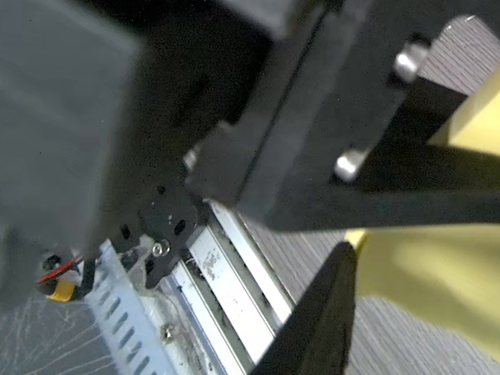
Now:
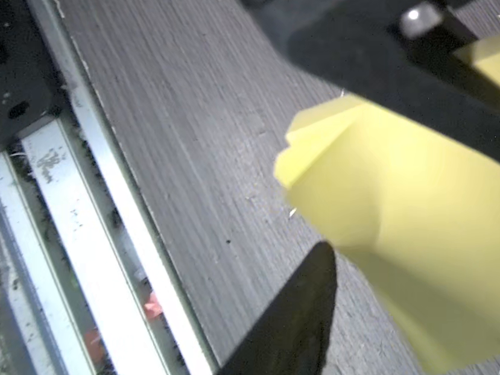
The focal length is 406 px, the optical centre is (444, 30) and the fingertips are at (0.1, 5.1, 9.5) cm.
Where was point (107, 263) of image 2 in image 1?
[265, 338]
